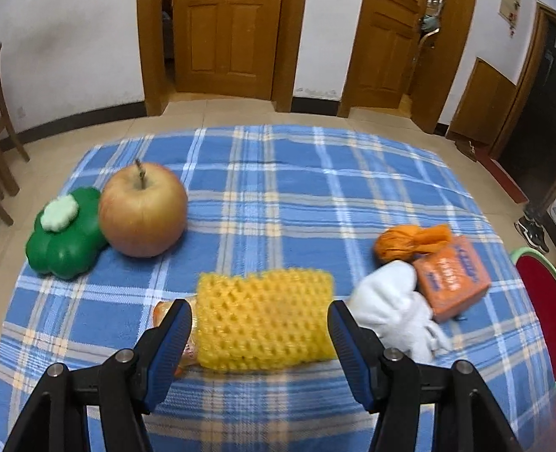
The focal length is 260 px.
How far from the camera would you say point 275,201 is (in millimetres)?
235

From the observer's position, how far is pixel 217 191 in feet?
0.77

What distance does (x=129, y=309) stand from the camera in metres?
0.15

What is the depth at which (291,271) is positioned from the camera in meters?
0.15

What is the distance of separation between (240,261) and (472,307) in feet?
0.70

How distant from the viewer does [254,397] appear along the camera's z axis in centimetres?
12.5

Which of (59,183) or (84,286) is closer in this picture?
(84,286)

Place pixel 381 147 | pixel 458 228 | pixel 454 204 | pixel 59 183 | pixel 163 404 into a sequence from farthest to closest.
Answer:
pixel 59 183 > pixel 381 147 > pixel 454 204 > pixel 458 228 > pixel 163 404

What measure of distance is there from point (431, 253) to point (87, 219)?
0.26 metres

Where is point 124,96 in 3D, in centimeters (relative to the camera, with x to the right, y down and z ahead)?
(-100.0, -87.8, 134.1)

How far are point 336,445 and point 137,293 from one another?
0.16 metres

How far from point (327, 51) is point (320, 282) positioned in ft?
5.56

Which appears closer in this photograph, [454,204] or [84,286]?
[84,286]

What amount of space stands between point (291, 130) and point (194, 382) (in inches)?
11.84

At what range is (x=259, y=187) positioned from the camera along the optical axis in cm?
24.6

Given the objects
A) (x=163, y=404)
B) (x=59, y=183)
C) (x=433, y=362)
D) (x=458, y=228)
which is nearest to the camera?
(x=163, y=404)

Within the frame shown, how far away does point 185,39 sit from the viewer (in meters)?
1.46

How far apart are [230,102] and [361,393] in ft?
6.32

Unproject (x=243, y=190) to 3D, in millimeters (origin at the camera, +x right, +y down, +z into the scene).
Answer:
(-32, -33, 240)

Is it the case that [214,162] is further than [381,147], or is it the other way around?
[381,147]

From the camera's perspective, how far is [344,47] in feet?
4.42

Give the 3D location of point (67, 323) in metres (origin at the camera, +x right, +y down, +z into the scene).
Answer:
(-0.150, 0.069, 0.130)

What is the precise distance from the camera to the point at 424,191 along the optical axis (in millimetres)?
279
